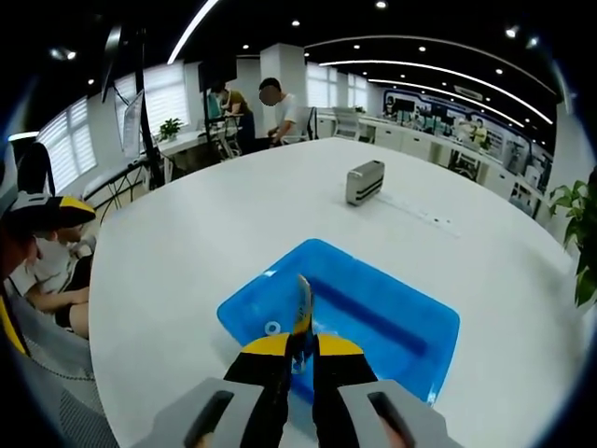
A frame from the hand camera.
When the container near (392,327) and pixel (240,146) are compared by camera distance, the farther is pixel (240,146).
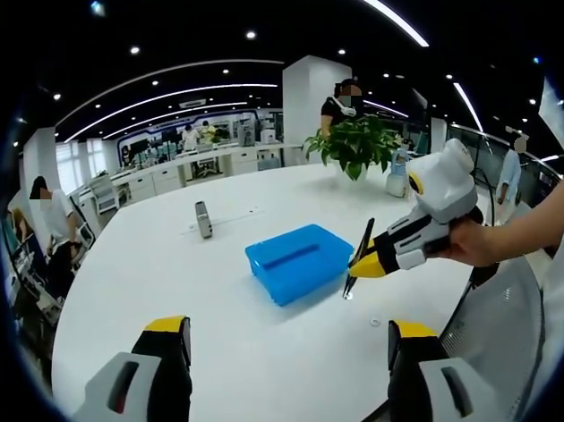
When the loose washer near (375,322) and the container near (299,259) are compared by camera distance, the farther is the container.
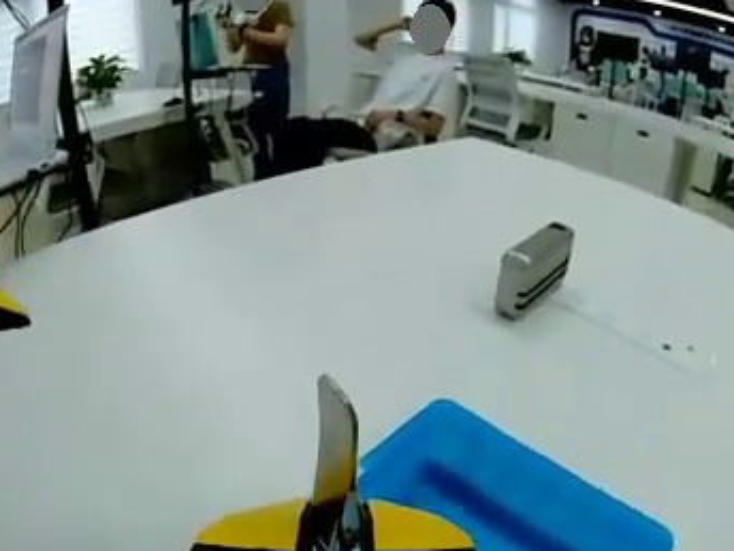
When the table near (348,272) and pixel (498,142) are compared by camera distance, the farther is pixel (498,142).
